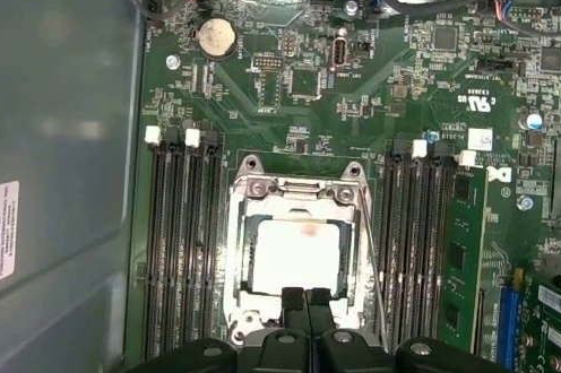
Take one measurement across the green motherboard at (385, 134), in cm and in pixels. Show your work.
Real span ≈ 17.5 cm
Endpoints: (385, 11), (385, 337)
Span in the image = 337 - 11 = 326 px
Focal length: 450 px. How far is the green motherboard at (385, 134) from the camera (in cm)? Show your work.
Distance from the camera = focal length · real span / span in the image = 450 · 17.5 / 326 = 24.2 cm
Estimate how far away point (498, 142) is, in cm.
24.1
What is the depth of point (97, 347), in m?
0.222
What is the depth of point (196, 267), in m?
0.242
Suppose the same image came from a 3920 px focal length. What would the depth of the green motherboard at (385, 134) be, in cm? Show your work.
Distance from the camera = focal length · real span / span in the image = 3920 · 17.5 / 326 = 210.4 cm
